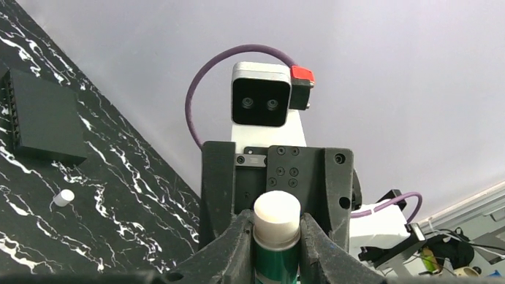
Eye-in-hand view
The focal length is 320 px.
- closer to viewer the black block at x=47, y=131 vs the small white cap at x=277, y=204: small white cap
